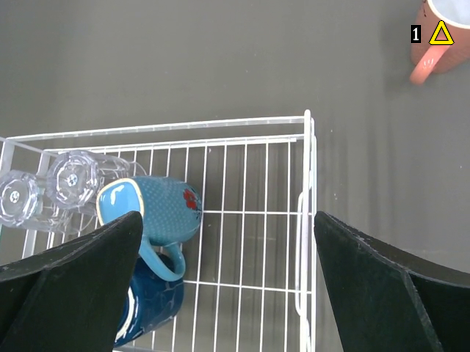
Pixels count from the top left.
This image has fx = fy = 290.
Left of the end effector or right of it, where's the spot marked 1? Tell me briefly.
Going by the photo, right.
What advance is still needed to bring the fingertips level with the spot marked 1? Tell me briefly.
0.203 m in the pointing direction.
